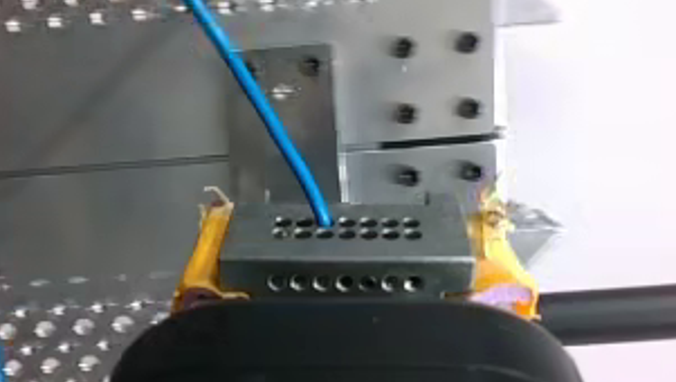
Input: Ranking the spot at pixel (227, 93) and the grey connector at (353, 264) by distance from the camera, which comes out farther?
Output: the spot at pixel (227, 93)
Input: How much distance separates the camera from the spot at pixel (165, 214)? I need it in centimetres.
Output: approximately 34 centimetres
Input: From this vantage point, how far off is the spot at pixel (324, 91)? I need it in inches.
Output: approximately 13 inches
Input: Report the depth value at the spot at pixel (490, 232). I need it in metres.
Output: approximately 0.13 metres
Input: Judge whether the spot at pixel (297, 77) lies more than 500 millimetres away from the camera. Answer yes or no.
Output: no
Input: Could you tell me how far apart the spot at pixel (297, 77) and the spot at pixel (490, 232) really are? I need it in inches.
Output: approximately 8 inches
